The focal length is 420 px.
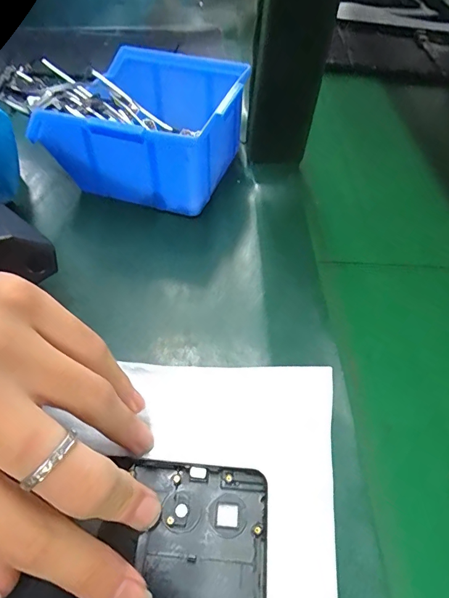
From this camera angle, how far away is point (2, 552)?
0.440ft

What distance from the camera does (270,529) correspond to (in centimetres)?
17.3

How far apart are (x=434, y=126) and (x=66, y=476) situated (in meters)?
0.714

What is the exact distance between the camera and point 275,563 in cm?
16.5

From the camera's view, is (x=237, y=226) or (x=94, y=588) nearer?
(x=94, y=588)

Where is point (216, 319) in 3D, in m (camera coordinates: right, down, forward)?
(-0.005, 0.014, 0.272)

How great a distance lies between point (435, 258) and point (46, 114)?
29.4 centimetres

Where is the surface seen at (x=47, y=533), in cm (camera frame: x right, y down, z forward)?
(-5.8, 7.7, 13.6)

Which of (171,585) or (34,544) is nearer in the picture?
(34,544)

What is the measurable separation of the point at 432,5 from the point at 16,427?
0.916 metres

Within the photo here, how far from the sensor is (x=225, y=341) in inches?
10.60

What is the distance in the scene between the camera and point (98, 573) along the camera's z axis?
5.75 inches

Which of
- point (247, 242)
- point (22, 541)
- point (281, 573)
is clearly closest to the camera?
point (22, 541)

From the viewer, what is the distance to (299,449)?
0.620 ft

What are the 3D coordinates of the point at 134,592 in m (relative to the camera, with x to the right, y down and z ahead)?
(-0.033, 0.108, 0.153)

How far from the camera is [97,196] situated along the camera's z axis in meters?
0.323

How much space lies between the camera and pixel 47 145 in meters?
0.302

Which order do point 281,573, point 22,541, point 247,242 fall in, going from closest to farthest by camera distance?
point 22,541 < point 281,573 < point 247,242

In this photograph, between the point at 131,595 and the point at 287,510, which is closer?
the point at 131,595

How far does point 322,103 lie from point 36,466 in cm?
57.9

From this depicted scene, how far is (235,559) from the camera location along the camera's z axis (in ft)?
0.557

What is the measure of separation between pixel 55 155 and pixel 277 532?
284 mm

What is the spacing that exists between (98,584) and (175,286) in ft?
0.571
